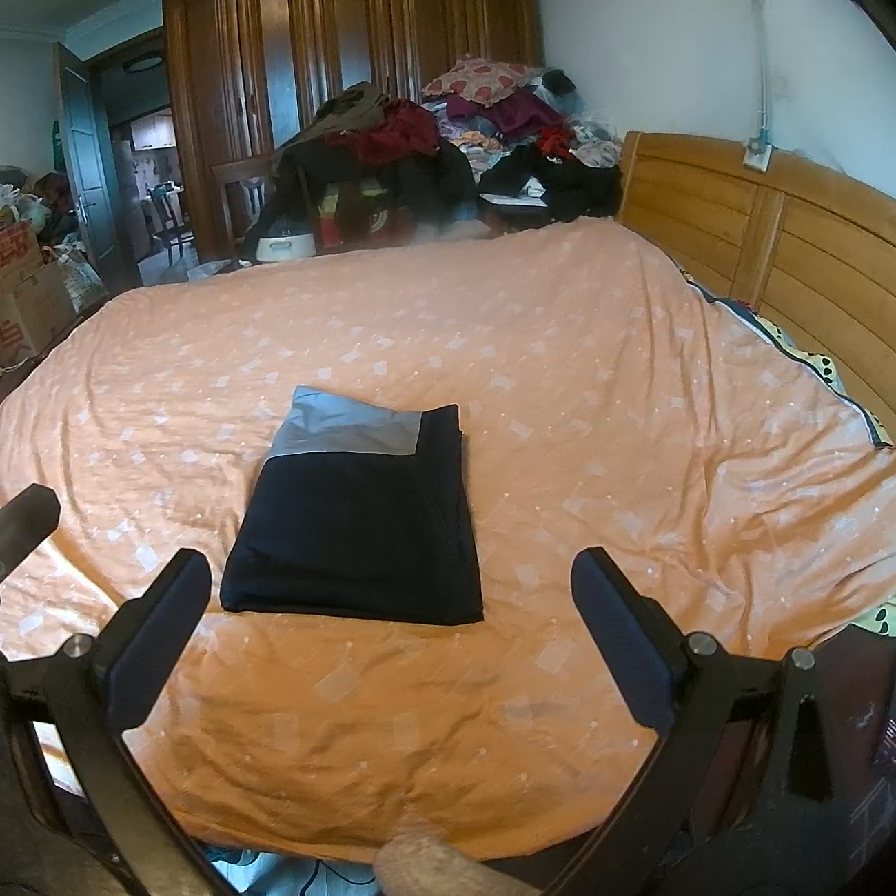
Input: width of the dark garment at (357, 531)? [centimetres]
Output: 27.2 cm
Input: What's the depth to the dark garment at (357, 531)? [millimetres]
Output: 456 mm
